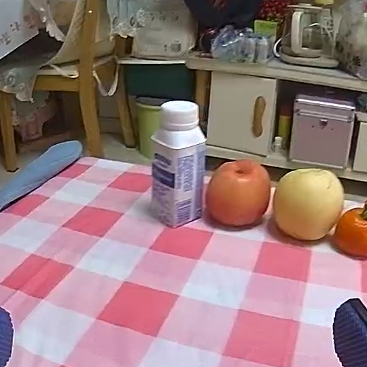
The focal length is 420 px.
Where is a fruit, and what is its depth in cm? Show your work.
Location: (238, 193)
Edge pixels: (238, 160), (238, 228)
Span in pixels = 228 − 160 = 68 px
Physical span ≈ 7.7 cm
Distance from the camera = focal length × physical span ÷ span in pixels = 420 × 7.7 ÷ 68 = 47.6 cm
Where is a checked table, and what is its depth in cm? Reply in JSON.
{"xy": [241, 355], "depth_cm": 30.9}
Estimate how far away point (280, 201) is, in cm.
44.5
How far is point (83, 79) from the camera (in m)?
1.438
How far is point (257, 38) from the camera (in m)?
1.382
